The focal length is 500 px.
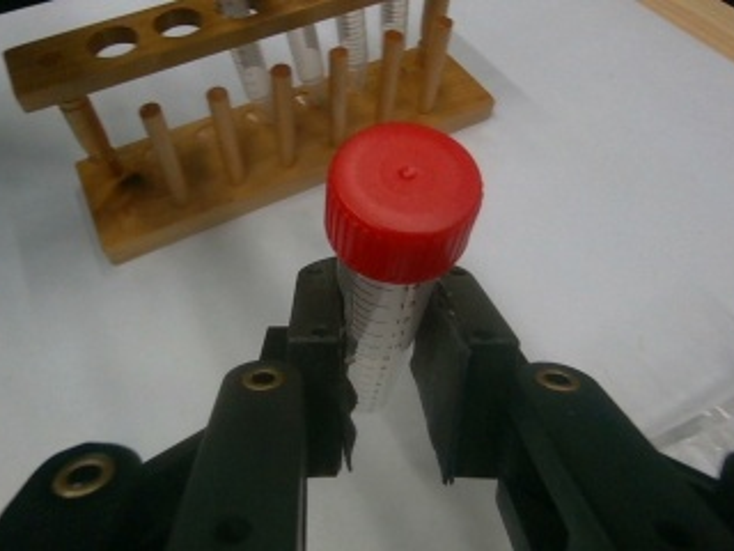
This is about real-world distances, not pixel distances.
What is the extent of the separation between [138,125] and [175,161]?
0.102 meters

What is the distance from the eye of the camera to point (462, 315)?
82 millimetres

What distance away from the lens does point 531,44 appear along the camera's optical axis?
1.194 feet

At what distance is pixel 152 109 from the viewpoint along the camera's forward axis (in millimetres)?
204

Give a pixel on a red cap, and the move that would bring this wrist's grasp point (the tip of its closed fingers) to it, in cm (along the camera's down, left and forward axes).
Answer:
(402,200), offset (-1.5, -0.3, -5.4)

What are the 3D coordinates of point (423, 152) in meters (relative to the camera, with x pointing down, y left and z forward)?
(-0.015, -0.007, 0.062)

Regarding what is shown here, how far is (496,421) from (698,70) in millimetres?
381

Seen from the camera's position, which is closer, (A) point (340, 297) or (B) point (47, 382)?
(A) point (340, 297)

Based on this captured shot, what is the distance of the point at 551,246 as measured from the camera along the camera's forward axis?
0.885ft

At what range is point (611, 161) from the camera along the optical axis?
30.5 centimetres

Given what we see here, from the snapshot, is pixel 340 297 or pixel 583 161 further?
pixel 583 161

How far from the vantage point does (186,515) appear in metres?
0.047

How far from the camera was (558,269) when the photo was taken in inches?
10.30

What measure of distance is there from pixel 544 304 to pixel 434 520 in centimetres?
11.5

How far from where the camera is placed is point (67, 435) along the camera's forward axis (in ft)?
0.660

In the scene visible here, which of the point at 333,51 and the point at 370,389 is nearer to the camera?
the point at 370,389

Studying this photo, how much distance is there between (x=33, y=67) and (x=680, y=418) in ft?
1.026

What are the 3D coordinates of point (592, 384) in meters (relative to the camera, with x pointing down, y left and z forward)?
(0.015, -0.032, 0.072)
